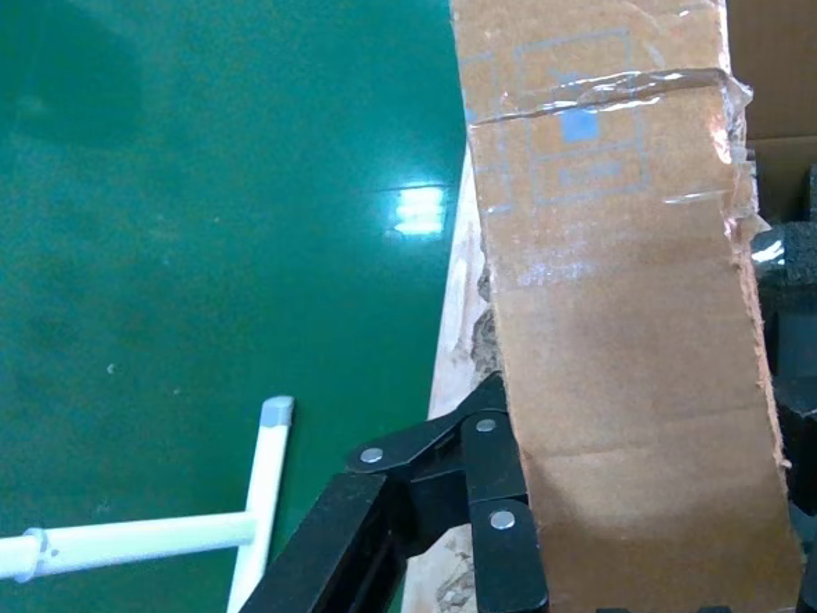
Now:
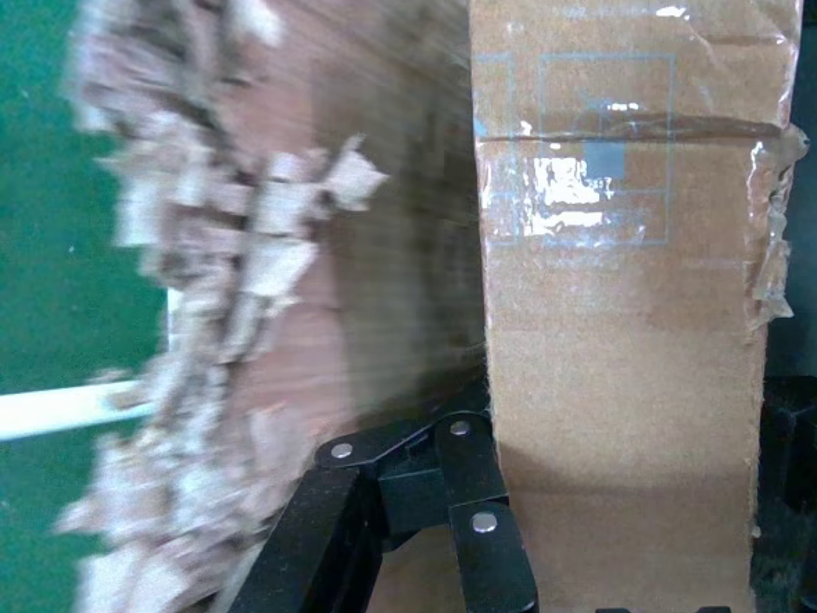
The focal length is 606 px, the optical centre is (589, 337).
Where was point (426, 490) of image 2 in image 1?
on the gripper
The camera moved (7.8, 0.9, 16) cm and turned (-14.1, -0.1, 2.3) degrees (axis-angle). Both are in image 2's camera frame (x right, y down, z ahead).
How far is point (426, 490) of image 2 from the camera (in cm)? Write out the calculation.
Same point in image 1: it moves with the camera, so can't triangulate
Depth by eye ~ 11.5 cm
